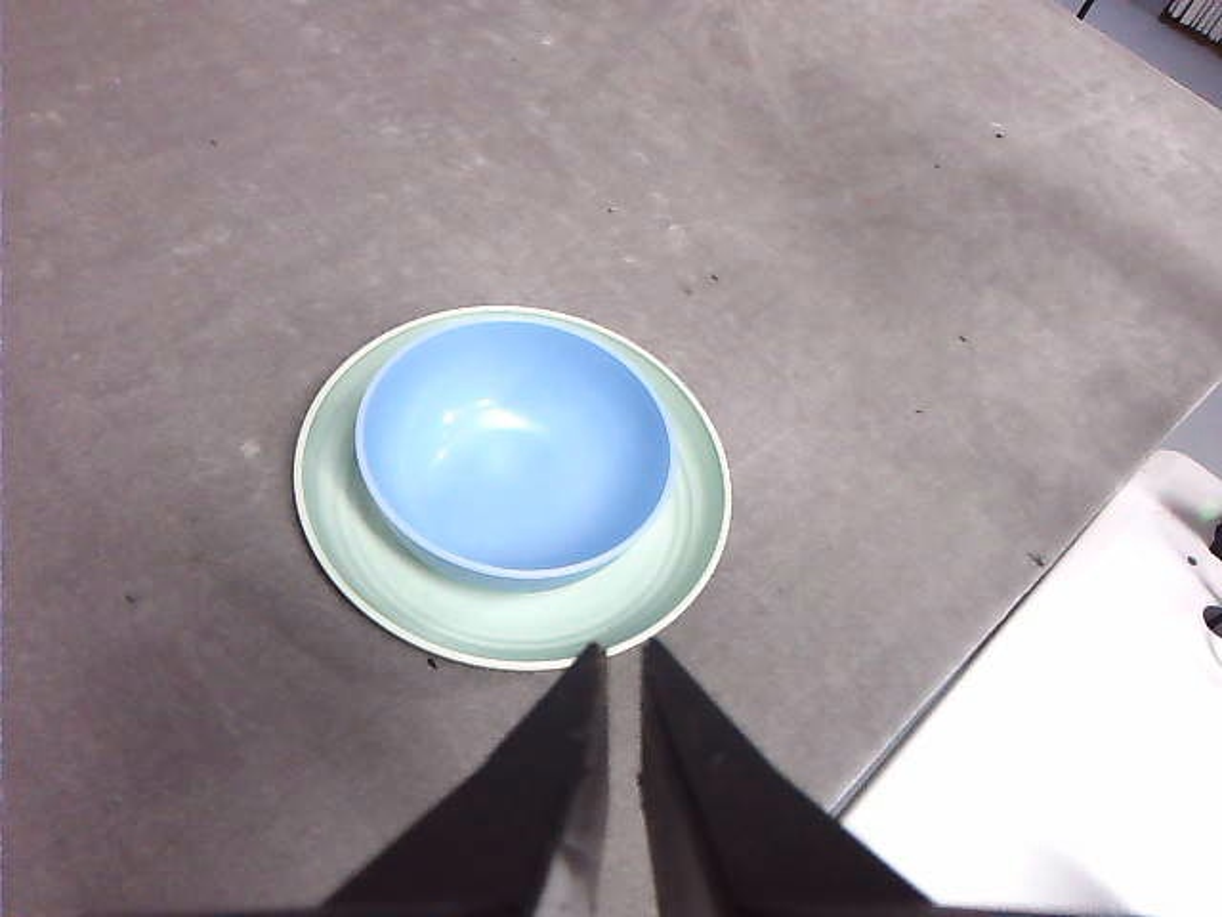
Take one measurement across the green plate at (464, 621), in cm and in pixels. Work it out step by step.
Real size ≈ 20.4 cm
Opposite edges: (294, 488), (728, 488)
Size in pixels = 728 − 294 = 434 px
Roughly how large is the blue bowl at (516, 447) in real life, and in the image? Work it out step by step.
Real size ≈ 14.0 cm
Opposite edges: (358, 453), (671, 453)
Size in pixels = 671 − 358 = 313 px
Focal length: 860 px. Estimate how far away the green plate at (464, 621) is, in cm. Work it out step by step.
Distance = focal length × real size / size in pixels = 860 × 20.4 / 434 = 40.4 cm
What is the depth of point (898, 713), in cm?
39.7
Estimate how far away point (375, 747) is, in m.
0.341
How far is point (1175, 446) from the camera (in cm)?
54.4
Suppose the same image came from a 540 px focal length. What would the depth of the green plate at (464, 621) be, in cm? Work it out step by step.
Distance = focal length × real size / size in pixels = 540 × 20.4 / 434 = 25.4 cm
